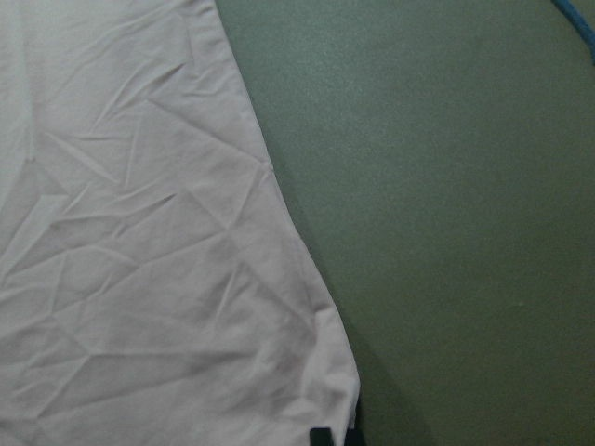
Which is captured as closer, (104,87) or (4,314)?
(4,314)

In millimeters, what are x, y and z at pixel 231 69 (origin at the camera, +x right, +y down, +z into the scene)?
(-35, -79, 223)

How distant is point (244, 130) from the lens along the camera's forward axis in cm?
21.0

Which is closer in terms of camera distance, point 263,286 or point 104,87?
point 263,286

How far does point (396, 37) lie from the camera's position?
21.7cm

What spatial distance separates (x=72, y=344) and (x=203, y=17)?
7.10 inches

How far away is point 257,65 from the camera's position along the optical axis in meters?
0.223

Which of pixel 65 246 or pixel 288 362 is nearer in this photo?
pixel 288 362

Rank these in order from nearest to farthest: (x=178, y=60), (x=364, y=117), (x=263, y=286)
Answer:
(x=263, y=286) → (x=364, y=117) → (x=178, y=60)

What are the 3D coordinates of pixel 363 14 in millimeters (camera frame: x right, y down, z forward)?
(34, -109, 225)

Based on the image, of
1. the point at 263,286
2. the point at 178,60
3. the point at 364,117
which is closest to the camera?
the point at 263,286

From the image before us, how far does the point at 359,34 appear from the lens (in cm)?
22.0

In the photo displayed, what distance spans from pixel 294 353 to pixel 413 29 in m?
0.168

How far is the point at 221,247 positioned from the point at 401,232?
78 mm

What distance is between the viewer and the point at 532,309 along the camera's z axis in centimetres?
16.5

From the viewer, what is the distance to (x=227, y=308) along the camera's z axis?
18.1cm

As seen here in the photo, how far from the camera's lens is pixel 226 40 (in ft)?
0.756

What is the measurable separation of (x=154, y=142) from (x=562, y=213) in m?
0.187

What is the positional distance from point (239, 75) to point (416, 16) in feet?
0.313

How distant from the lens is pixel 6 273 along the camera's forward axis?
0.200 metres

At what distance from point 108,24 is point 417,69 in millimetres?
175

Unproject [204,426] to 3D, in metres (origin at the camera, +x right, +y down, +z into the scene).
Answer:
(-0.036, 0.079, 0.166)

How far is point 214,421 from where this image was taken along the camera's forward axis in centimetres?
16.6
